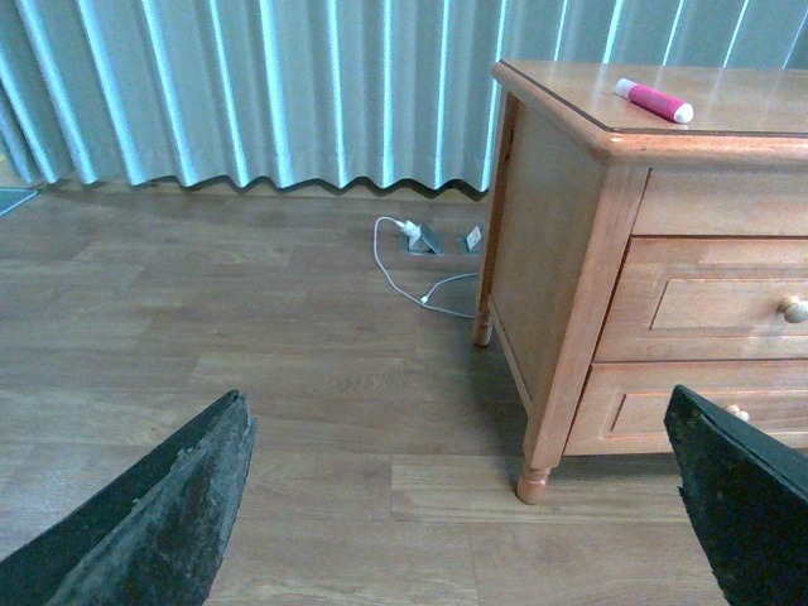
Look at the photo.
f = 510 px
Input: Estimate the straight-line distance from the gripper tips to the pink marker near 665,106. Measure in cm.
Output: Around 43.1 cm.
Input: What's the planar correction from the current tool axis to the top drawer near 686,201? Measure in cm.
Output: Right by 23.4 cm; down by 6.4 cm.
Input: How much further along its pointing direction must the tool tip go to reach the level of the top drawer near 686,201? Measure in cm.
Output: Around 34.0 cm.
